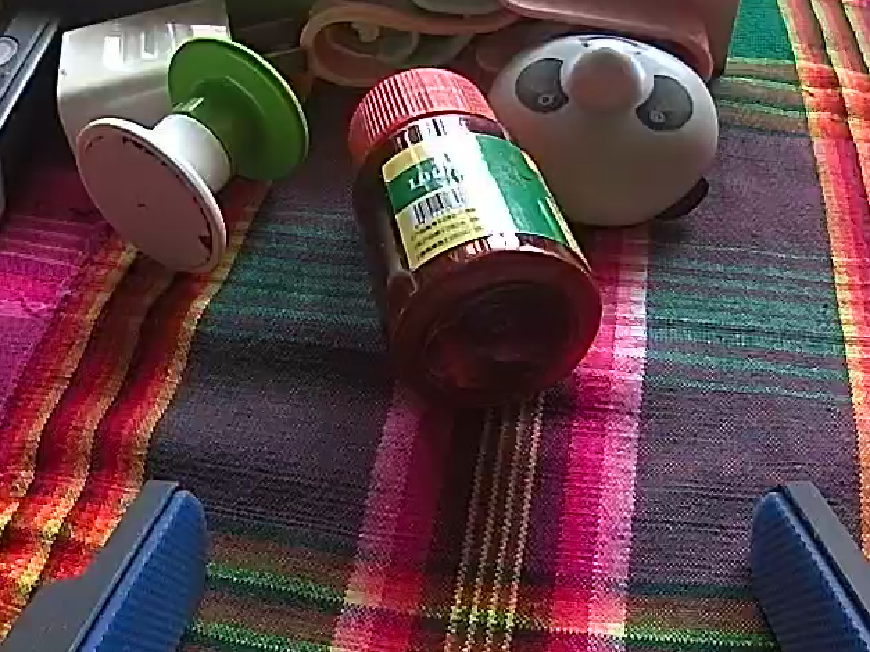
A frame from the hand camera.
**Question:** What's the grasp width for the red bottle? (Unit: centimetres)
**Answer:** 2.9

**Question:** From this vantage point, how far off is the red bottle? (Unit: centimetres)
**Answer:** 11.5

